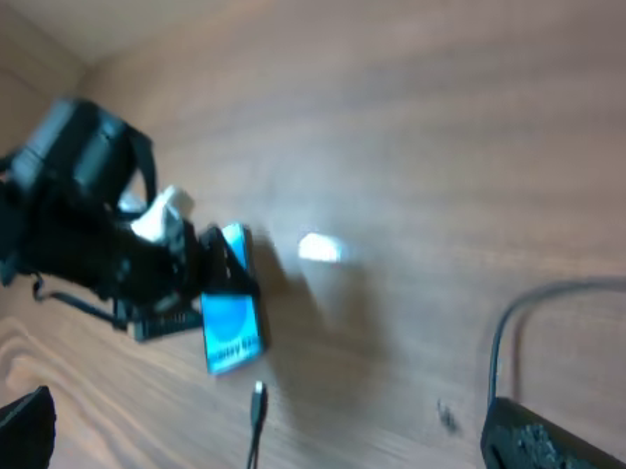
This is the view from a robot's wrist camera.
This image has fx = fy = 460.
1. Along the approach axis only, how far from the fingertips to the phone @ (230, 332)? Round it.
28 centimetres
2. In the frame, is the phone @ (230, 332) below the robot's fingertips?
no
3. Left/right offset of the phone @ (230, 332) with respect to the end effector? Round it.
4 centimetres left
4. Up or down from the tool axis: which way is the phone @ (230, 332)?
down
